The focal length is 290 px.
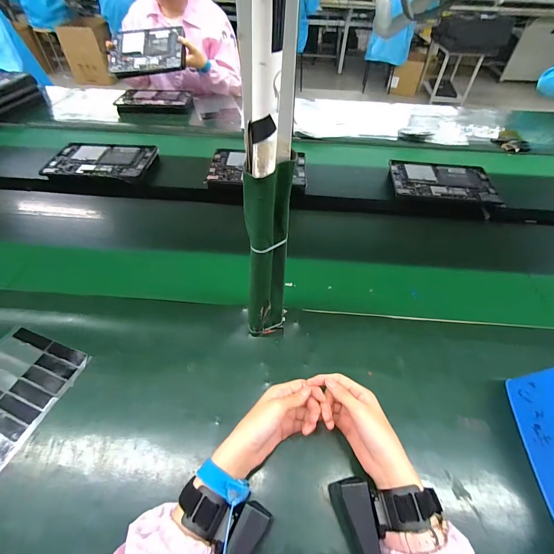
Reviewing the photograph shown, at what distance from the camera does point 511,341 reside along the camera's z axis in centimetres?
48.4

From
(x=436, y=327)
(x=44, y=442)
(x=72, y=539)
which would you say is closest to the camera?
(x=72, y=539)

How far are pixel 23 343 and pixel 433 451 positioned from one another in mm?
631

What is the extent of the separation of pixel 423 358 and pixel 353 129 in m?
0.786

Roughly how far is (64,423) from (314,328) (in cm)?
38.6

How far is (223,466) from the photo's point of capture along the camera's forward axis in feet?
1.059

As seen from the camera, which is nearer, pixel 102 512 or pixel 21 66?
pixel 102 512

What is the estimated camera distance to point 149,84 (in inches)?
45.89

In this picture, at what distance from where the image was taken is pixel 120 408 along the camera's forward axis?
1.352 feet

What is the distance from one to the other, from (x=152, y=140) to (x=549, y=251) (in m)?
1.226

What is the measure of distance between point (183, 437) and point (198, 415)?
0.100 ft

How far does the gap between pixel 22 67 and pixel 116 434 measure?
139.4cm

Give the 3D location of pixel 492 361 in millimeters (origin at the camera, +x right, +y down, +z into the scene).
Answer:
(346, 136, 469)

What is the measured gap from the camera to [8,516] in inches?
13.49

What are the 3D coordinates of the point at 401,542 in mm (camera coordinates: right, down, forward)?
(126, 267, 294)

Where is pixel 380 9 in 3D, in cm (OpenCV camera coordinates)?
(7.4, -18.9, 20.7)

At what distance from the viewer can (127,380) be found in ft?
1.430

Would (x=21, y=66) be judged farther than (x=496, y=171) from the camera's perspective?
Yes

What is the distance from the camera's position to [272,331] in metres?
0.486

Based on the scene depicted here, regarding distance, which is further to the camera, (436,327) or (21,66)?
(21,66)

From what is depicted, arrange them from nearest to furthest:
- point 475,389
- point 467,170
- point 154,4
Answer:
point 475,389 < point 467,170 < point 154,4

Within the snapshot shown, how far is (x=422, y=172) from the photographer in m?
0.763

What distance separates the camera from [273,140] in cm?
23.2
